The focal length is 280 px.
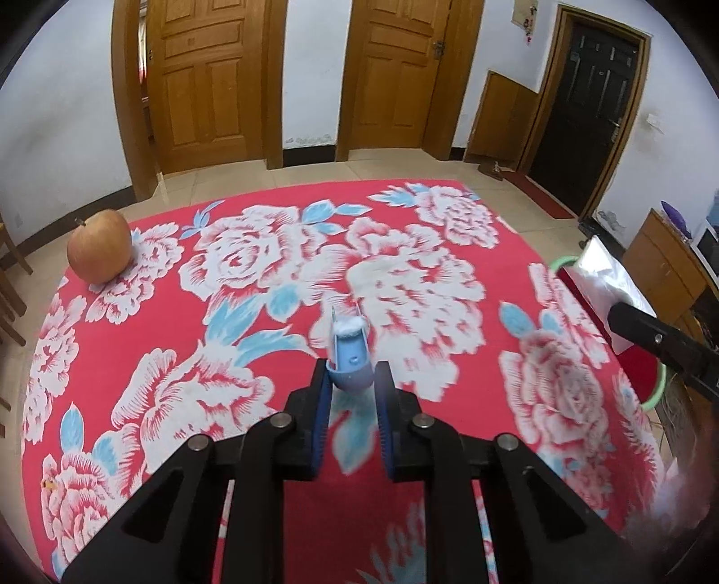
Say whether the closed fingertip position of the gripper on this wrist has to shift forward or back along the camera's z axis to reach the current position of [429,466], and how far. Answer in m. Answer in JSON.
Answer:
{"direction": "back", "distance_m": 0.067}

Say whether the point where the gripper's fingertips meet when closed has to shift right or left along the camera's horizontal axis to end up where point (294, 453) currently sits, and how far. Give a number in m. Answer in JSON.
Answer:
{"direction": "left", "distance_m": 0.017}

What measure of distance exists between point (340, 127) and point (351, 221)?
1608mm

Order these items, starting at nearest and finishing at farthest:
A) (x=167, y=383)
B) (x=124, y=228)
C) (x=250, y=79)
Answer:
1. (x=167, y=383)
2. (x=124, y=228)
3. (x=250, y=79)

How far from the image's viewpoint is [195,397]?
0.136m

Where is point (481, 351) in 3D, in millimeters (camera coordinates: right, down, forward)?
(88, 38, 179)

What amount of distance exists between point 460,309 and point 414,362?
0.064 meters

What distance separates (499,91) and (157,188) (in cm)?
264.3

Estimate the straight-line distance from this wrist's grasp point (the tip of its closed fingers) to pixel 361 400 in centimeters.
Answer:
3.1

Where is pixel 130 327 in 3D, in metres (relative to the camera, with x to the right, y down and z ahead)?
(-0.172, 0.023, 0.158)

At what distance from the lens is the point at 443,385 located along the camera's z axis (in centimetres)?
16.0

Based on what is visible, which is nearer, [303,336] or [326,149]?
[303,336]

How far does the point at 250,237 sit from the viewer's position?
235 mm

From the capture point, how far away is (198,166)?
152.2 cm

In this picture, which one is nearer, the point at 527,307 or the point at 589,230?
the point at 527,307

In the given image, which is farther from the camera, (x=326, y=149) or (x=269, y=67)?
(x=326, y=149)

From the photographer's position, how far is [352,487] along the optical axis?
11.6cm

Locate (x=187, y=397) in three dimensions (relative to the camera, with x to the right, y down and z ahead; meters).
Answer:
(-0.101, 0.060, 0.135)

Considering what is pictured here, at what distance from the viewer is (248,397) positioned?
0.142 metres

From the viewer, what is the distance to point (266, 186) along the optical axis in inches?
54.86

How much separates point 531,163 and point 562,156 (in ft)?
1.301

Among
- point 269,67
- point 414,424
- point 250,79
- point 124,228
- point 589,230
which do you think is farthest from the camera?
point 589,230

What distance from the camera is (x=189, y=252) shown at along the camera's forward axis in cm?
21.7

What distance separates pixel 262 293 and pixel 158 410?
11.1cm

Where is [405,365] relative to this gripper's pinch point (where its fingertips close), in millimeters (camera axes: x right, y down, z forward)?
(31, 8, 37)

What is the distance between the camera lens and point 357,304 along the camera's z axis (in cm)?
19.6

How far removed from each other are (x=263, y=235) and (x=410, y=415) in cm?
21.0
